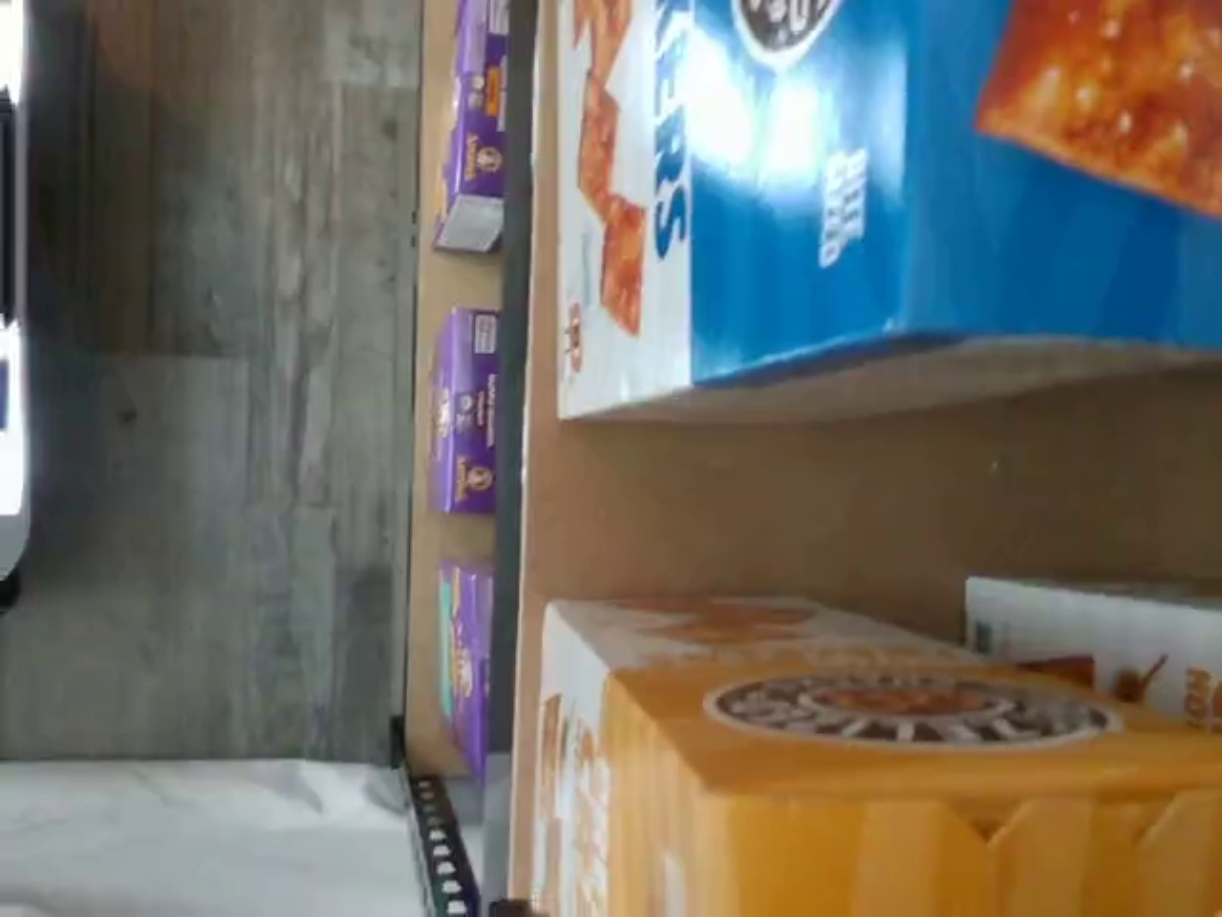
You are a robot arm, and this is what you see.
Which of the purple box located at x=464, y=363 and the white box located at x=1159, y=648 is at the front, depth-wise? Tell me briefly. Going with the white box.
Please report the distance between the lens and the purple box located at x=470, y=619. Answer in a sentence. It's 79.0 centimeters away.
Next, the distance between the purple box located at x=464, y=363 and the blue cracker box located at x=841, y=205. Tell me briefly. Roughly 64.7 centimeters.
